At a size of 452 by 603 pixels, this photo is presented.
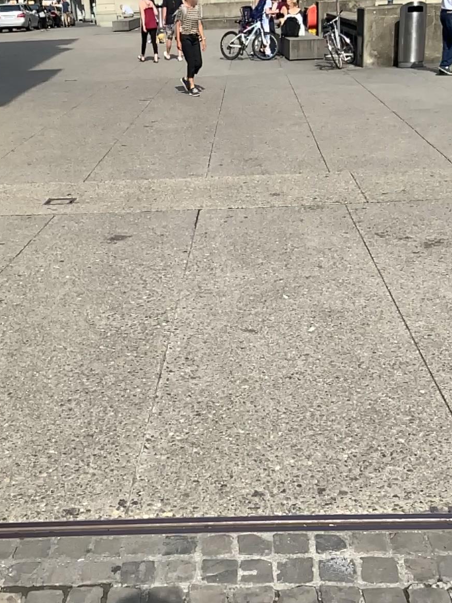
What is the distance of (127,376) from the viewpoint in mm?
3536

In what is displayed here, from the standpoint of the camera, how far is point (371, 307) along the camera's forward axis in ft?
14.0

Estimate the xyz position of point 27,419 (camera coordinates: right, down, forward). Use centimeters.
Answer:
(-77, 46, 317)

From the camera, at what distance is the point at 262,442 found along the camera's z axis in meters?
2.94

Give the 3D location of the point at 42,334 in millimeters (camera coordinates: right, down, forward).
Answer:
(-908, 163, 4063)

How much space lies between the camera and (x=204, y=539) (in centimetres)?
239

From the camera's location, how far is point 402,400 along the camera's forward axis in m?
3.22

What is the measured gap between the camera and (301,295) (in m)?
4.50

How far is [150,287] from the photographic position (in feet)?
15.5

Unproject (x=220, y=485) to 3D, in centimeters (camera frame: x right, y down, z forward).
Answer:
(-2, 60, 268)

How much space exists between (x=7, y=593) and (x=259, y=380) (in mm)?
1548

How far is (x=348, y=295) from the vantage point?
14.6 feet

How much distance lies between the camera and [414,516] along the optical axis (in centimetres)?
245
